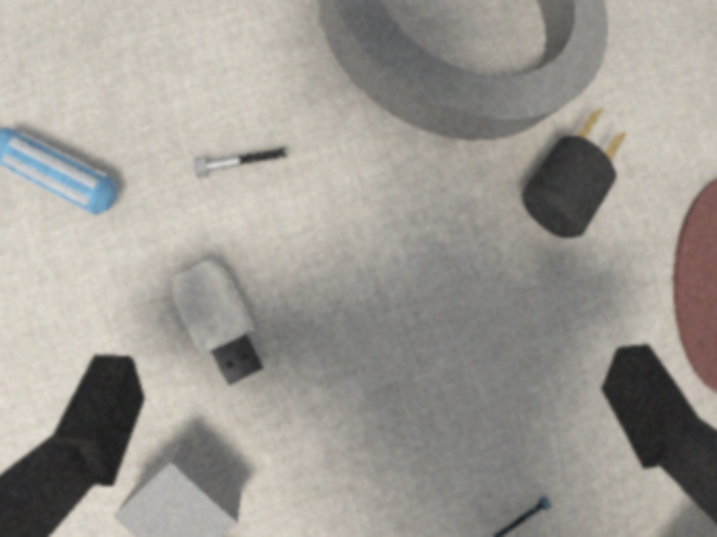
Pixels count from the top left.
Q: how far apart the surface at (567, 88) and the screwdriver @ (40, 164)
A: About 17.2 cm.
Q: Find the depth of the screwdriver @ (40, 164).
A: The camera is 14.1 cm from the screwdriver @ (40, 164).
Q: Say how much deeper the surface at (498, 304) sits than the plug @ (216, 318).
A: By about 2.5 cm.
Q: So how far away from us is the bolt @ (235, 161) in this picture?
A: That's 16.0 cm.
